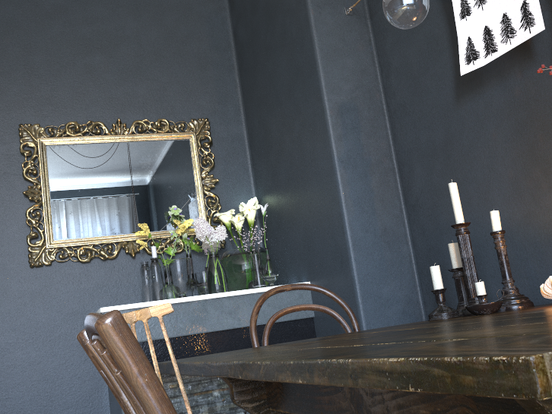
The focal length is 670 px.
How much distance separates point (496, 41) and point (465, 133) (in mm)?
433

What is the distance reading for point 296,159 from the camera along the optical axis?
332 cm

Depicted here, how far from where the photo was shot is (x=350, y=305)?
2.89 meters

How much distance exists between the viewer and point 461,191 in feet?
8.50

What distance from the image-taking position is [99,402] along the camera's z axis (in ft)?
11.3

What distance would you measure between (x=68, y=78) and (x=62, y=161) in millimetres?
487

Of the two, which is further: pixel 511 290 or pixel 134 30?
pixel 134 30

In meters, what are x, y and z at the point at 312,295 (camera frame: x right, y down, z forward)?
(0.18, 0.43, 3.28)

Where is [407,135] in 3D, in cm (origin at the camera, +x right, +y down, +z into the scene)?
(57, -31, 292)

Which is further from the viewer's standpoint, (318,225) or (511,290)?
(318,225)

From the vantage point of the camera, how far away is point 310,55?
10.1 feet

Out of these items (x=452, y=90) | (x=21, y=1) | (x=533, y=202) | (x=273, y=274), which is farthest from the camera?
(x=21, y=1)

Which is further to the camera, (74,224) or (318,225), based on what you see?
(74,224)

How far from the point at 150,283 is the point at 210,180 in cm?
69

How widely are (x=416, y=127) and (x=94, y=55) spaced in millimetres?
1966

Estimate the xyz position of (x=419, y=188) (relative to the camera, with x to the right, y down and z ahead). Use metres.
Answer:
(0.61, -0.08, 2.86)

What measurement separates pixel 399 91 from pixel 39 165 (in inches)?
76.2

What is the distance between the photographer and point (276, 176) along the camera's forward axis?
361 centimetres

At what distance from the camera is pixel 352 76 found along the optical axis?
305cm

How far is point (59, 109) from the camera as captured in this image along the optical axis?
369 centimetres

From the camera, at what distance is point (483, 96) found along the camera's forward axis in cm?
242

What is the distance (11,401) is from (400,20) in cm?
272

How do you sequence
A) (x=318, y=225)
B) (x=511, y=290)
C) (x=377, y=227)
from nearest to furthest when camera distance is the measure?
(x=511, y=290), (x=377, y=227), (x=318, y=225)
